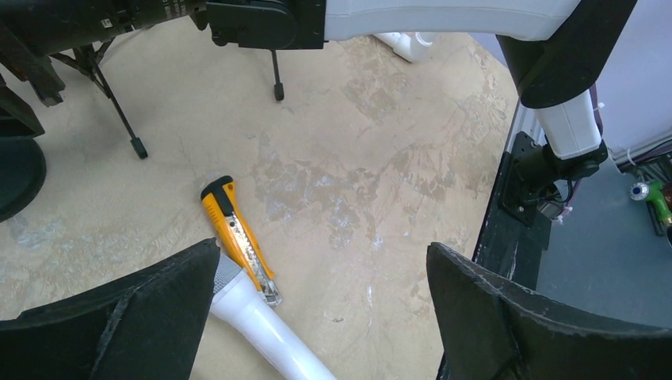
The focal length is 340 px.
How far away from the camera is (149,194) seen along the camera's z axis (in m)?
0.34

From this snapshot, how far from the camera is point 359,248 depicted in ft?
1.38

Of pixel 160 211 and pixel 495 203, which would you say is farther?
pixel 495 203

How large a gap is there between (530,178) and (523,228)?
0.282 ft

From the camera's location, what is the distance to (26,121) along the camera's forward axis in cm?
21.0

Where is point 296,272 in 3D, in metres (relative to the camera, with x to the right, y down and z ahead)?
(-0.049, 0.088, 0.375)

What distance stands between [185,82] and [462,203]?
421 mm

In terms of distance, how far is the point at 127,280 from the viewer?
9.6 cm

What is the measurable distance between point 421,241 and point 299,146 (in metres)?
0.21

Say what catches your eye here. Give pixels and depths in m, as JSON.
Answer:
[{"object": "yellow utility knife", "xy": [238, 238], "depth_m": 0.347}, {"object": "white microphone", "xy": [262, 333], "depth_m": 0.305}]

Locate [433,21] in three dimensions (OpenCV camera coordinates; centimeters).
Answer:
(6.7, -12.5, 24.6)

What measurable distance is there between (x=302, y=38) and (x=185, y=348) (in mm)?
199

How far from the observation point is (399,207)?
0.47 metres

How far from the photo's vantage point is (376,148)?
19.49 inches

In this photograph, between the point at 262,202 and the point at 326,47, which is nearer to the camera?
the point at 262,202

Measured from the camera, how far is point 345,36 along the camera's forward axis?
0.796ft

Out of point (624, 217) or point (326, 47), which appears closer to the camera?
point (326, 47)

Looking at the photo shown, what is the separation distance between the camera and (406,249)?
0.45 meters
